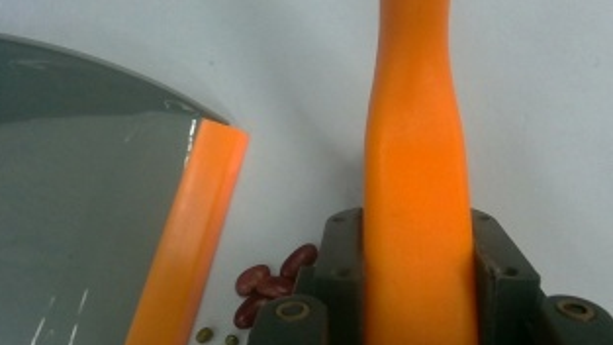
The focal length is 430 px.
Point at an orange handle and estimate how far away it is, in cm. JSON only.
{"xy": [420, 306], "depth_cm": 8.1}
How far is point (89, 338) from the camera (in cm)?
13.8
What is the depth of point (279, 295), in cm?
14.2
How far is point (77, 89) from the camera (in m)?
0.14
